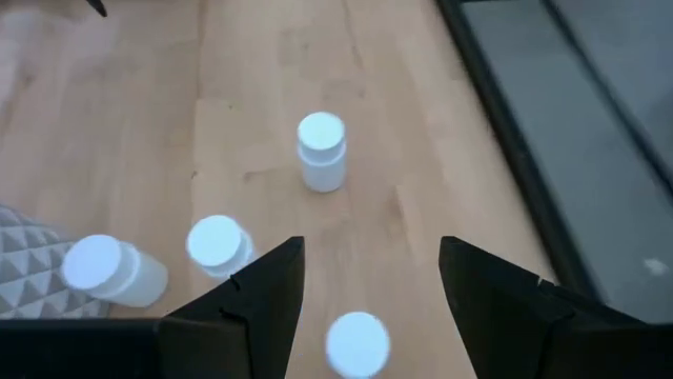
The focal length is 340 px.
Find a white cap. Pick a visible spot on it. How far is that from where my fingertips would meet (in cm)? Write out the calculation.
Where the fingertips would meet: at (370, 250), depth ≈ 10.9 cm
White cap: at (359, 340), depth ≈ 21.3 cm
Ahead = object depth - fingertip depth = 21.3 - 10.9 = 10.4 cm
Right of the fingertips ≈ 0.3 cm
Down from the fingertips ≈ 7.4 cm
Total distance = √(ahead² + right² + down²) = √(10.4² + 0.3² + 7.4²) = 12.8 cm
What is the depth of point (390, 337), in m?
0.28
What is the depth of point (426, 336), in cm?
28.4
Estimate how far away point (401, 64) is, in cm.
41.8
